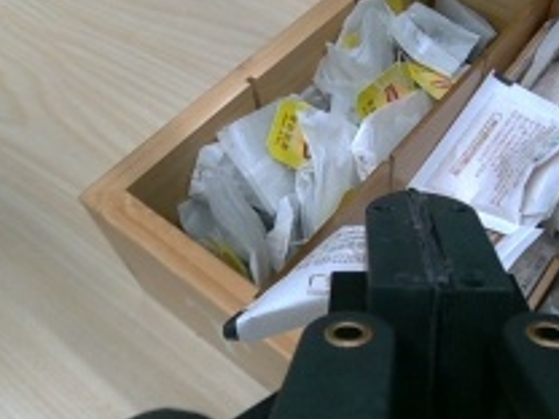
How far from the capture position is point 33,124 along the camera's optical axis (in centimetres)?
34.8

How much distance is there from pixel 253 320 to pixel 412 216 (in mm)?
37

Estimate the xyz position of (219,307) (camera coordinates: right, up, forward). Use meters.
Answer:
(-0.018, -0.031, 0.191)

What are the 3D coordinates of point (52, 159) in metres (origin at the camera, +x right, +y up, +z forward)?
(-0.119, 0.027, 0.332)

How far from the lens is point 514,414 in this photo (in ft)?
0.225

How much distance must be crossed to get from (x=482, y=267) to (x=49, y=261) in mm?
254

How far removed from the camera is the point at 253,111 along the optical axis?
9.82 inches

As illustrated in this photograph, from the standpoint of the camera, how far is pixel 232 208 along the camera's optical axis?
0.218 metres

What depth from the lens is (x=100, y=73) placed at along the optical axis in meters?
0.367

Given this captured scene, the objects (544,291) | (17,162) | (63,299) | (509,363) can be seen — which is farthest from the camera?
(17,162)

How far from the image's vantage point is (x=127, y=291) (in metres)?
0.281

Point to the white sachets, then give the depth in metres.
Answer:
[501, 143], 0.234 metres

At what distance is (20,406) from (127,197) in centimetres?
10.8

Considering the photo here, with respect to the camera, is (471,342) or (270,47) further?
(270,47)

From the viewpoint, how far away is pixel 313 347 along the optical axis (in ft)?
0.227

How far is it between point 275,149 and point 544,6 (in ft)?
0.484

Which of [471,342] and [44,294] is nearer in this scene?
[471,342]

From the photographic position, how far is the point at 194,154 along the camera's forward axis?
0.780ft
